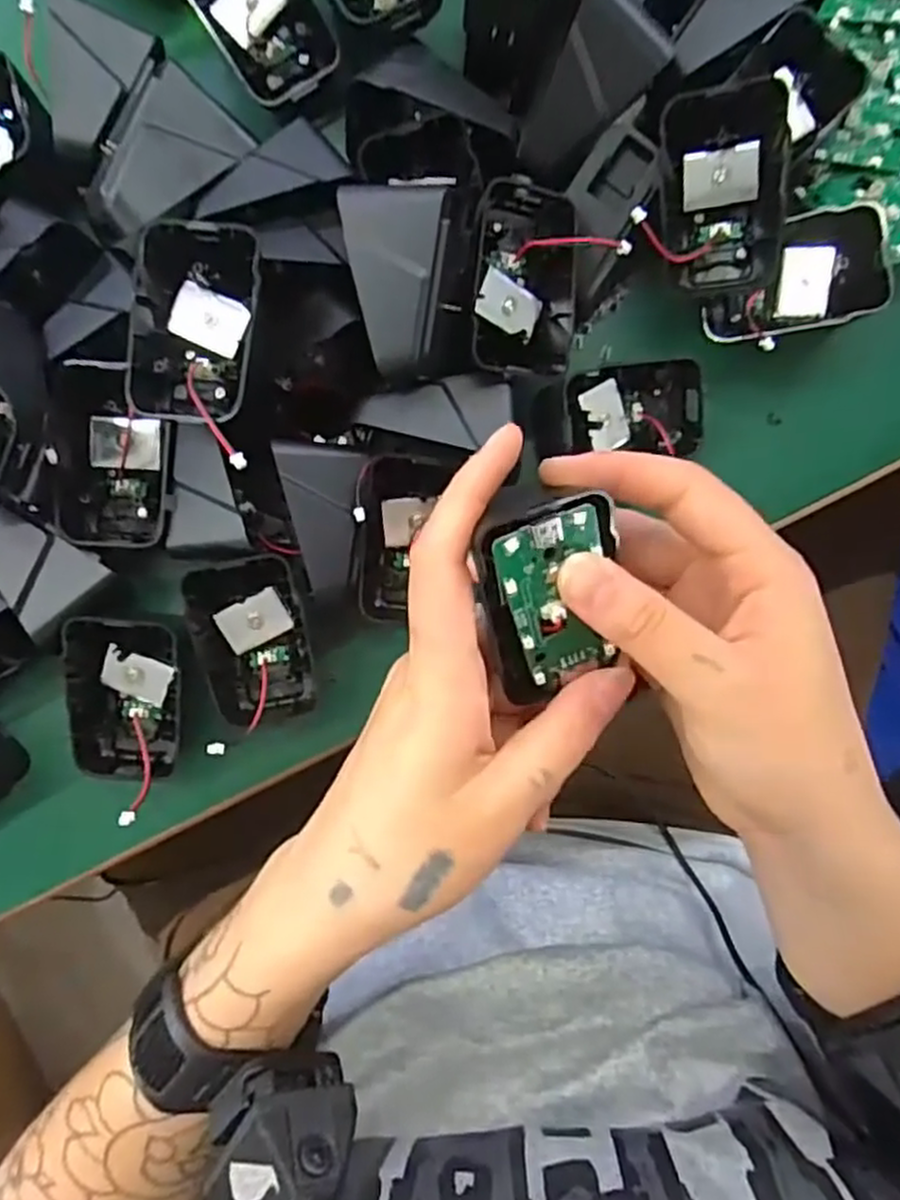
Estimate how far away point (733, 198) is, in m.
0.28
